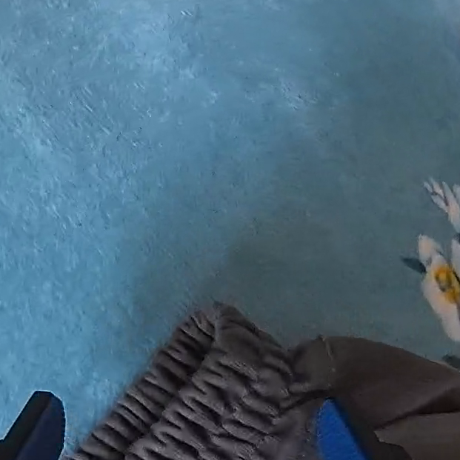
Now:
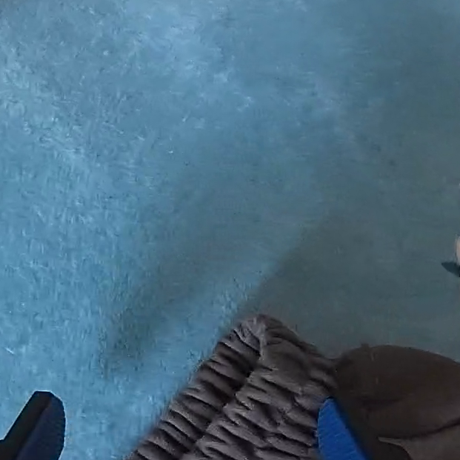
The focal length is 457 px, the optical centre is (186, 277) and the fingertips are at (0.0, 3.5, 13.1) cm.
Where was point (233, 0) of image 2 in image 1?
out of view
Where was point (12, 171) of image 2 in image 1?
out of view
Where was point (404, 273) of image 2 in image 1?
[364, 269]
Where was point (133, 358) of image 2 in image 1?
[90, 342]
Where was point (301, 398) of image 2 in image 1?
[257, 384]
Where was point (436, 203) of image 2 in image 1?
[399, 200]
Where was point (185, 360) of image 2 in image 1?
[141, 345]
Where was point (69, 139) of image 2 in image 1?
[36, 130]
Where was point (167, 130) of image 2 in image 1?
[131, 122]
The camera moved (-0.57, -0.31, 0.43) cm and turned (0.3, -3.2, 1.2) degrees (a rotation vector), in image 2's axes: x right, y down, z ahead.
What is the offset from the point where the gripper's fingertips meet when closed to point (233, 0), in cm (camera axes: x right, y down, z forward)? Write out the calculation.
Same point in image 1: out of view, so can't triangulate
Depth by eye ≈ 19.2 cm
Right of the camera ≈ 2.3 cm
Down from the camera ≈ -13.5 cm
Offset = (right, down, depth) - fingertips = (2.3, -13.5, 19.2) - (0.0, 3.5, 13.1) = (2.3, -17.0, 6.1) cm
If I closed now, would that point be between the fingertips? no
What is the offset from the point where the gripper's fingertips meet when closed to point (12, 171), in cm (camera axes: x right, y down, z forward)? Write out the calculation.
Same point in image 1: out of view, so can't triangulate
Depth by eye ≈ 14.7 cm
Right of the camera ≈ -6.0 cm
Down from the camera ≈ -3.7 cm
Offset = (right, down, depth) - fingertips = (-6.0, -3.7, 14.7) - (0.0, 3.5, 13.1) = (-6.0, -7.2, 1.6) cm
If I closed now, would that point be between the fingertips? no
